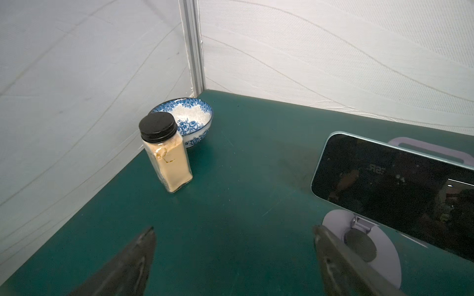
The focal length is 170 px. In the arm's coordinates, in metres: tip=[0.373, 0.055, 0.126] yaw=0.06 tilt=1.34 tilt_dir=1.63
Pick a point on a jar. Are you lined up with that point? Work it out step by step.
Jar: at (163, 144)
Spot straight below the gripper: (232, 291)
Gap right in the picture ≈ -0.085 m
Gap up in the picture ≈ 0.117 m
Picture right, in the arm's axes = (cos(yaw), sin(yaw)) = (cos(0.06), sin(0.06)) = (0.998, 0.060)
Picture up, in the arm's axes = (-sin(yaw), cos(yaw)) = (-0.060, 0.998)
Move = gap right × picture right + gap up × picture up = -0.085 × (0.998, 0.060) + 0.117 × (-0.060, 0.998) = (-0.092, 0.112) m
Target = tip + move = (0.373, 0.055) + (-0.092, 0.112) = (0.281, 0.167) m
Distance to move = √((-0.092)² + 0.112²) = 0.145 m
Lined up (within 0.02 m)? 0.145 ≥ 0.02, so no
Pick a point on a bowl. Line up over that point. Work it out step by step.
Bowl: at (191, 112)
Spot straight below the gripper: (232, 291)
Gap right in the picture ≈ -0.088 m
Gap up in the picture ≈ 0.276 m
Picture right, in the arm's axes = (cos(yaw), sin(yaw)) = (cos(0.06), sin(0.06)) = (0.998, 0.060)
Picture up, in the arm's axes = (-sin(yaw), cos(yaw)) = (-0.060, 0.998)
Move = gap right × picture right + gap up × picture up = -0.088 × (0.998, 0.060) + 0.276 × (-0.060, 0.998) = (-0.104, 0.270) m
Target = tip + move = (0.373, 0.055) + (-0.104, 0.270) = (0.269, 0.325) m
Distance to move = √((-0.104)² + 0.270²) = 0.289 m
Lined up before the move (within 0.02 m)? 0.289 ≥ 0.02, so no
